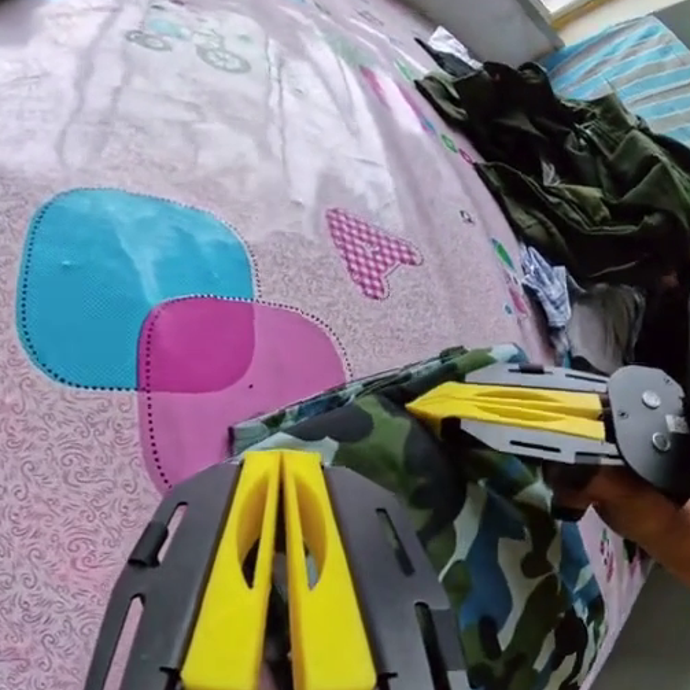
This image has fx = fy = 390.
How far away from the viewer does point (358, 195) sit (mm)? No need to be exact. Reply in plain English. 419mm or so.
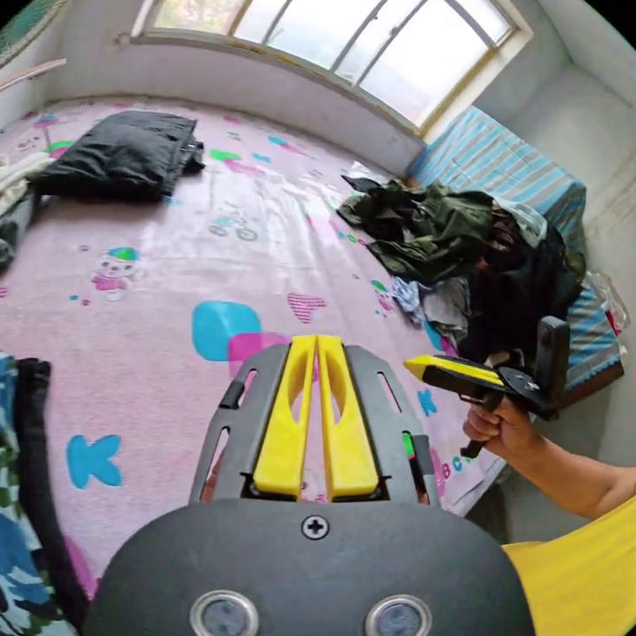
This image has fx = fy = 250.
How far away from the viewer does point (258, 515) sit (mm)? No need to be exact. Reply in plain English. 44mm or so.
